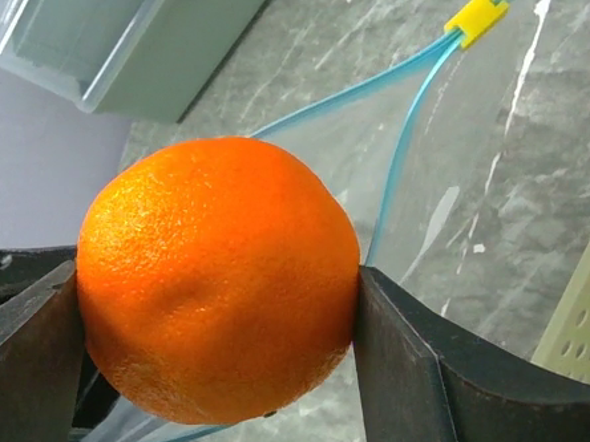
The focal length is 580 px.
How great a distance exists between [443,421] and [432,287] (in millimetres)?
326

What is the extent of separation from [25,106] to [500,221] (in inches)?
22.85

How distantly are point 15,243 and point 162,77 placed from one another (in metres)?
0.32

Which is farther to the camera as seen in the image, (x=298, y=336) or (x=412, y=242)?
(x=412, y=242)

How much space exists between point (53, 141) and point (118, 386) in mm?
666

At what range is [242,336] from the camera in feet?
0.40

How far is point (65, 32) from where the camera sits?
20.72 inches

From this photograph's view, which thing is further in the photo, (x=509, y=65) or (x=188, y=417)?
(x=509, y=65)

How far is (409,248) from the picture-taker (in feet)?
1.34

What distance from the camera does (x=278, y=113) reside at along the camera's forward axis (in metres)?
0.54

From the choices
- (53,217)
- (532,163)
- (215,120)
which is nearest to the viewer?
(532,163)

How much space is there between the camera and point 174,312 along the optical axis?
119 mm

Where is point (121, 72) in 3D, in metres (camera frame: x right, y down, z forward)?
(-0.172, -0.147, 0.553)

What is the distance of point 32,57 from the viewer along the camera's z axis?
0.53m

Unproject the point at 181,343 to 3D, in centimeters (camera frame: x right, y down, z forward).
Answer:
(-2.4, 2.6, 12.0)

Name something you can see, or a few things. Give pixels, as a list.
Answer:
- clear zip-top bag (460, 144)
- yellow slider (477, 13)
- teal zipper (403, 144)

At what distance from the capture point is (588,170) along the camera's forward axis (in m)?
0.34

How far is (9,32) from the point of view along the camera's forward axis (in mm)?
505
